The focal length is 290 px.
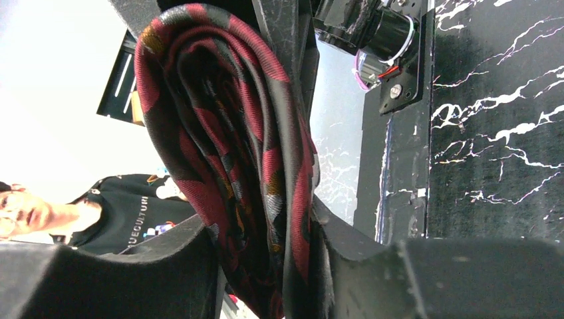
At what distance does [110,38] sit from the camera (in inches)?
94.04

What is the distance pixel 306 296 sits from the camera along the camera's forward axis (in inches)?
3.61

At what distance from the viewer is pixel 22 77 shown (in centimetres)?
208.1

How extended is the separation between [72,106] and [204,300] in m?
2.62

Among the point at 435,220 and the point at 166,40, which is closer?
the point at 166,40

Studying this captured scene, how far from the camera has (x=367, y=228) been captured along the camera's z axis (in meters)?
0.38

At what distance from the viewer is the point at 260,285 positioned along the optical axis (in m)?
0.10

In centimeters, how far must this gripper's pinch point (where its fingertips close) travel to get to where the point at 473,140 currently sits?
22.6

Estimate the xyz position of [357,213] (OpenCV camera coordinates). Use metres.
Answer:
(0.105, 0.072, 0.404)

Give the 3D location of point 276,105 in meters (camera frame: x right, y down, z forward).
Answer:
(-0.002, -0.015, 0.077)

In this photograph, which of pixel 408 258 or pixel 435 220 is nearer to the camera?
pixel 408 258

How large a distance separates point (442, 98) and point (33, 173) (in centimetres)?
242.4

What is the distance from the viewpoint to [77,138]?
2071mm

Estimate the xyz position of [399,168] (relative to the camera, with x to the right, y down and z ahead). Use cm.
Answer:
(14.3, 0.7, 35.2)

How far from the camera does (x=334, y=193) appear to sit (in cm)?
47.5

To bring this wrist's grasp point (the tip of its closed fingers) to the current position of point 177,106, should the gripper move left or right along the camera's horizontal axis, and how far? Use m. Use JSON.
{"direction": "left", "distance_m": 0.023}

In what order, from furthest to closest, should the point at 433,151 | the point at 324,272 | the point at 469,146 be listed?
the point at 433,151, the point at 469,146, the point at 324,272

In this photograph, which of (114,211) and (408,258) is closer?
(408,258)

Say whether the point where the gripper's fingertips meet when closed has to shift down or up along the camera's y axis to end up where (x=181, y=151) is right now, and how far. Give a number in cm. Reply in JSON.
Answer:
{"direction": "up", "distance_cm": 2.1}

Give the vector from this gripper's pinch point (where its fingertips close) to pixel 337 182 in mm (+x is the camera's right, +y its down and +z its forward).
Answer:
(98, 15, 326)

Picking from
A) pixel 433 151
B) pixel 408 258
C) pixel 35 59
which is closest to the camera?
pixel 408 258

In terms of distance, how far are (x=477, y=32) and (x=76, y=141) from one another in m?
2.45

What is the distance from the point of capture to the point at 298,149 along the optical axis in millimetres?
80

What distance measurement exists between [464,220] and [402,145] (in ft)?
0.41

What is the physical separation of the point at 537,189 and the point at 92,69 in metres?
2.79

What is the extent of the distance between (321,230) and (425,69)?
33.8 cm

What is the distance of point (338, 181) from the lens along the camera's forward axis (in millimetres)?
473
